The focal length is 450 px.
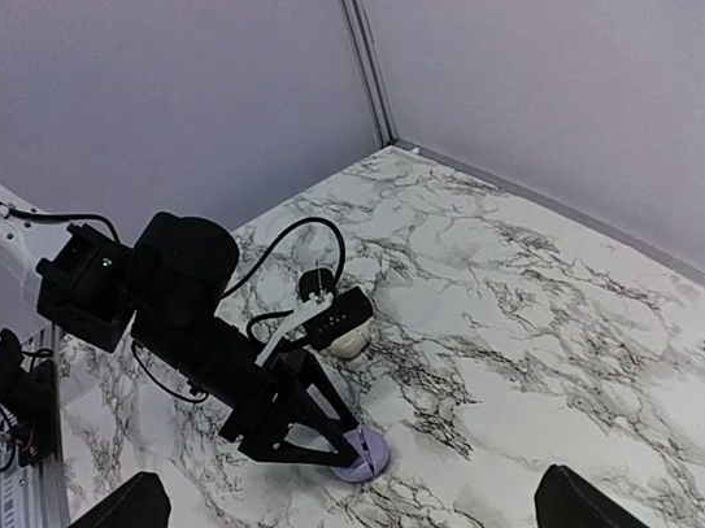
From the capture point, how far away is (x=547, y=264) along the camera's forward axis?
0.485 m

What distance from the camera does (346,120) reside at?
844mm

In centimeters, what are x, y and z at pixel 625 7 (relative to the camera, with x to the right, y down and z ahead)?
(27.7, -26.3, 34.6)

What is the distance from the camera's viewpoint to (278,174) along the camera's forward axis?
81.7 centimetres

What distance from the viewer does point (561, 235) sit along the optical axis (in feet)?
1.695

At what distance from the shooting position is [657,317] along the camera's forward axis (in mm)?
382

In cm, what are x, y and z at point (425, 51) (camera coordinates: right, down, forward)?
(11.8, -34.5, 66.5)

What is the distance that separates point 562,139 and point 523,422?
1.205 feet

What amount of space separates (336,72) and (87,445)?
0.734 meters

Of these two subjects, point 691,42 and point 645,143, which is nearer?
point 691,42

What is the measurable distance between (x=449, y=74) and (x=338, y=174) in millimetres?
270

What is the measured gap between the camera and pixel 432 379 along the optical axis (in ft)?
1.352

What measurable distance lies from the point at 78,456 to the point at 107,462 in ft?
0.179

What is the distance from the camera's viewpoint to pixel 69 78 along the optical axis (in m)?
0.549

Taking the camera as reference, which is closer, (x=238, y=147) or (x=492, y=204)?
(x=492, y=204)

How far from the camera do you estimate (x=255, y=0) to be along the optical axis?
65.1cm

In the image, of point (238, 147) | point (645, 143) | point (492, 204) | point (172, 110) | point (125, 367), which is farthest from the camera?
point (238, 147)
